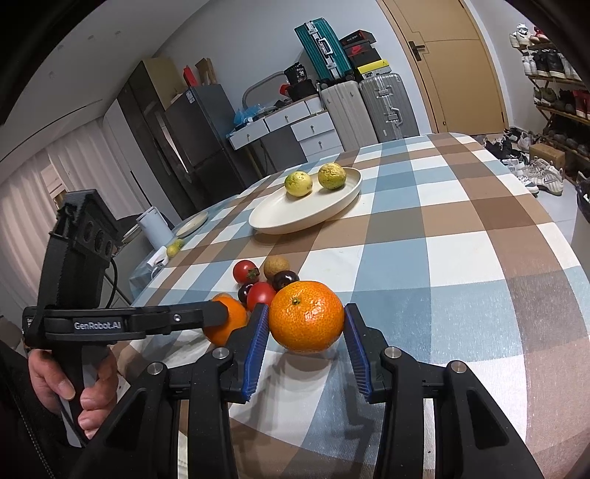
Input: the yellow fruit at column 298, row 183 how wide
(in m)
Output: 0.050
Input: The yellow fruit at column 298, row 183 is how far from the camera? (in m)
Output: 0.392
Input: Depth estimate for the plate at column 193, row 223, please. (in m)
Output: 1.042
